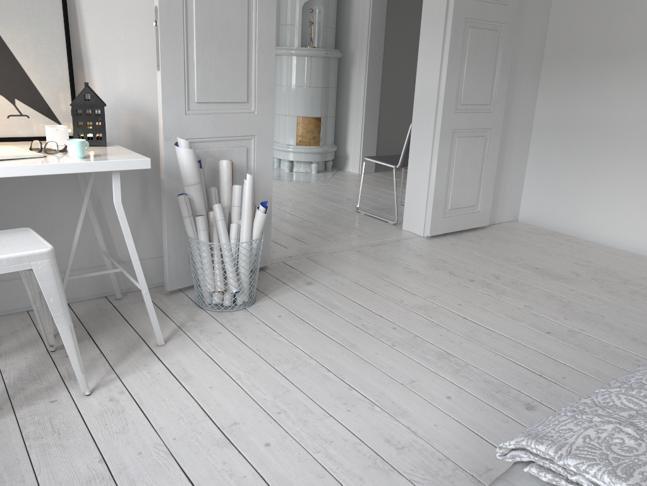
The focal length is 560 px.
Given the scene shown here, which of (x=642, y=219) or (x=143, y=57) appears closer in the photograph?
(x=143, y=57)

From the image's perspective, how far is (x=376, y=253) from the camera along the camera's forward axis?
11.9 ft

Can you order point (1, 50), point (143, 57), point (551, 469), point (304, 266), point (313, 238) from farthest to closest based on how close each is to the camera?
point (313, 238)
point (304, 266)
point (143, 57)
point (1, 50)
point (551, 469)

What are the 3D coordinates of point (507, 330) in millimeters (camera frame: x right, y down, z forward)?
(855, 417, 2609)

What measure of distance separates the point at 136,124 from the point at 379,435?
1795mm

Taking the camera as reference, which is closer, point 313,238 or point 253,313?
point 253,313

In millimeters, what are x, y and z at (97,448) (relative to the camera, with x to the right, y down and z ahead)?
(-675, 620, 1674)

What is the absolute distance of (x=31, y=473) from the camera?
1.56 meters

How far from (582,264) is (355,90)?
3517 millimetres

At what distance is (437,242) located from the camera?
3950 millimetres

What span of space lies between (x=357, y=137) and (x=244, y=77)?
12.1 ft

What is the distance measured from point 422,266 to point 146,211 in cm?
165

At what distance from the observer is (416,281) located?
317 cm

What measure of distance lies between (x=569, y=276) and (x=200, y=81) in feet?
7.84

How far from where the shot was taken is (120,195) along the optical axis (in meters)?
2.05

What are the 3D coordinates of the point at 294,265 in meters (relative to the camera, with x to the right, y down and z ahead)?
(-0.17, 0.15, 3.33)

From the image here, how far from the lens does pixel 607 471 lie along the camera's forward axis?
2.56ft

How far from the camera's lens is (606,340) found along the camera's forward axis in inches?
100

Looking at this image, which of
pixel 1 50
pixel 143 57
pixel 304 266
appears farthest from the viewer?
pixel 304 266

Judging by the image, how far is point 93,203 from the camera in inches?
103

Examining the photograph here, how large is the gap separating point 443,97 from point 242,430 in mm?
2695

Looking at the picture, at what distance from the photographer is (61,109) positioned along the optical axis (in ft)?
7.78

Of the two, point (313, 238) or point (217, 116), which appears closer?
point (217, 116)
